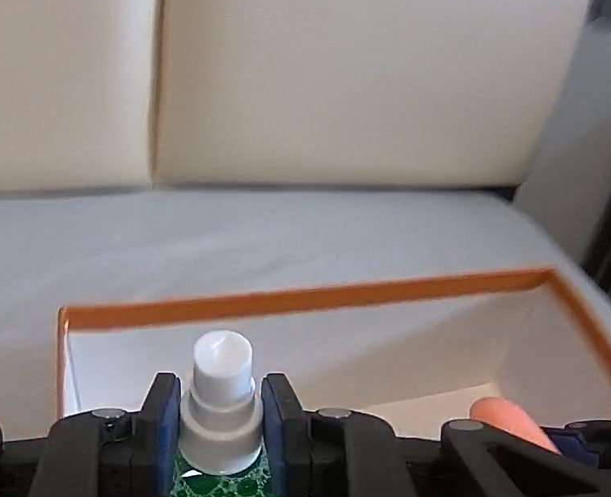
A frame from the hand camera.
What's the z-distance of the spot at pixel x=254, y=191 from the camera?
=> About 61.7 cm.
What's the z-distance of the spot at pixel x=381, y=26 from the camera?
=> About 53.4 cm.
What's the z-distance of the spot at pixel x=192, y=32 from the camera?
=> About 49.1 cm.
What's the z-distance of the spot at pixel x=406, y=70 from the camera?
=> About 57.0 cm.
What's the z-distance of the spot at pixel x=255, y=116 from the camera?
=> About 55.5 cm.
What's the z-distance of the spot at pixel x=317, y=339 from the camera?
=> About 34.1 cm.
